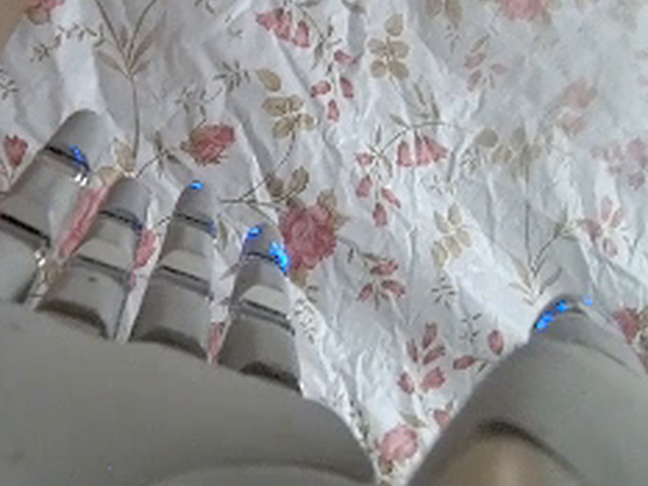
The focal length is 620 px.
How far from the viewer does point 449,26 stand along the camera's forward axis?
62.8cm

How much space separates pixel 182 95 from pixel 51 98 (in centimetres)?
11.2

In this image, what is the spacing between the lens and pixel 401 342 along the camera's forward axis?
60.9 centimetres

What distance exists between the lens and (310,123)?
574mm

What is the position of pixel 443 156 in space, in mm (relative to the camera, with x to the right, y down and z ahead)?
(116, -82, 632)

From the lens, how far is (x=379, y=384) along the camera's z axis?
0.595 meters

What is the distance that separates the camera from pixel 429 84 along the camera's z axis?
2.056 feet

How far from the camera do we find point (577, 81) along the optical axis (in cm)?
66.5

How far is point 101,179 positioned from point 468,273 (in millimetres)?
360

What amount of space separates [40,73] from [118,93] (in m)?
0.066

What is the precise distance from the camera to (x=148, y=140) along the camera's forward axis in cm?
53.3

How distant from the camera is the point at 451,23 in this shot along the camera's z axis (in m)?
0.628

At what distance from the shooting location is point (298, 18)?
0.576 metres

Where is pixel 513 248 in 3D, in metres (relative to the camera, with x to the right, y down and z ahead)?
(0.189, 0.003, 0.660)

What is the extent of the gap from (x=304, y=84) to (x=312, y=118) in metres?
0.030

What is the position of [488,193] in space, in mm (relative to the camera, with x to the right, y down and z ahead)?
(162, -49, 648)
